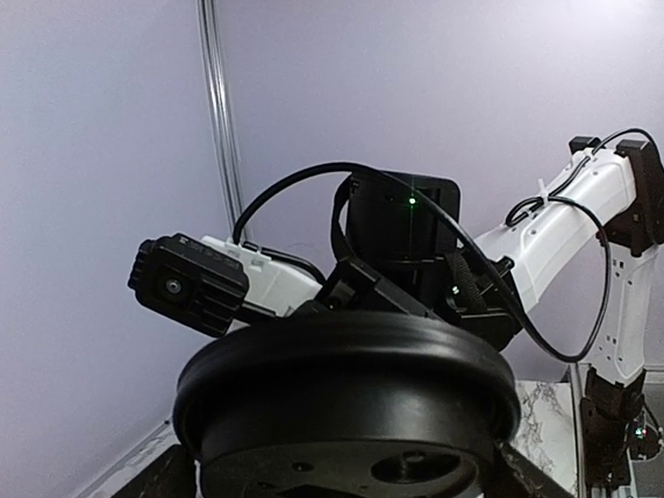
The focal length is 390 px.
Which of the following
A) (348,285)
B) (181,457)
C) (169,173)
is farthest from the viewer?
(169,173)

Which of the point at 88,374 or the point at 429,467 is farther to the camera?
the point at 88,374

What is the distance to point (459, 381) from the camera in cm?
7.0

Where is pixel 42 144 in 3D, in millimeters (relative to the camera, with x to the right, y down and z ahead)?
(-440, -162, 473)

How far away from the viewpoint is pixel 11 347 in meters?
0.429

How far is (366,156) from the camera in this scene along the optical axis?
732 mm

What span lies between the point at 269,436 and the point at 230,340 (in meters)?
0.019

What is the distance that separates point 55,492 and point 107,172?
556 millimetres

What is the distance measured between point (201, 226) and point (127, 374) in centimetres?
34.5

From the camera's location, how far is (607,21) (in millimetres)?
461

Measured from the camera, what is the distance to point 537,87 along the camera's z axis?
0.556 meters

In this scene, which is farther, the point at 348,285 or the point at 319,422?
the point at 348,285

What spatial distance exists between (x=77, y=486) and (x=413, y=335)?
0.732m

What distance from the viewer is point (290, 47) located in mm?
724

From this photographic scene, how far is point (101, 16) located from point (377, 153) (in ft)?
1.885

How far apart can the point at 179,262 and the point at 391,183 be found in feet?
0.409

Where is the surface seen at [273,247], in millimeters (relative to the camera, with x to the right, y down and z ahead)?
(-134, -4, 901)

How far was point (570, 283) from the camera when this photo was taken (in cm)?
62.9

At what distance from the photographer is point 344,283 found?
173 mm

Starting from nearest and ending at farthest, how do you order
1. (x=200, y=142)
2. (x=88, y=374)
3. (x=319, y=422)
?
(x=319, y=422) < (x=88, y=374) < (x=200, y=142)

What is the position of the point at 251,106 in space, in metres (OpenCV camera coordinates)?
(-0.174, -0.310, 0.806)

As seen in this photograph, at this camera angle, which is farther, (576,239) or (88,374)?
(88,374)

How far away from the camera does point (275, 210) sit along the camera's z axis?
34.11 inches
